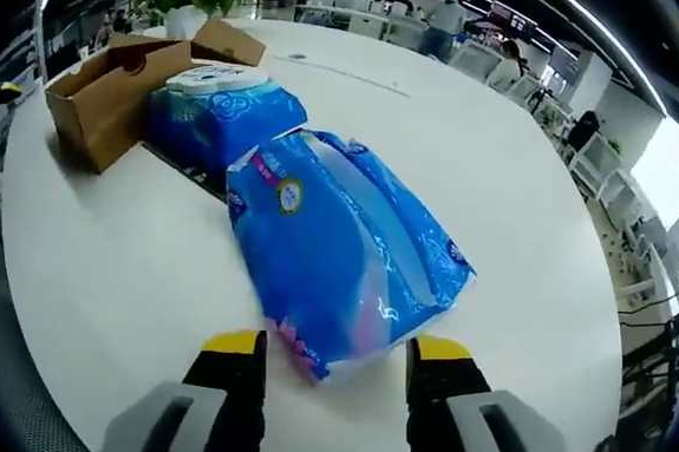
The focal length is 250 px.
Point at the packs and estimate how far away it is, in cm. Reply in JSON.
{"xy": [344, 246], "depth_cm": 10.4}
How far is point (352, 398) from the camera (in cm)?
10.7
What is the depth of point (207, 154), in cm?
16.9
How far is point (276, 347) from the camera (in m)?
0.118
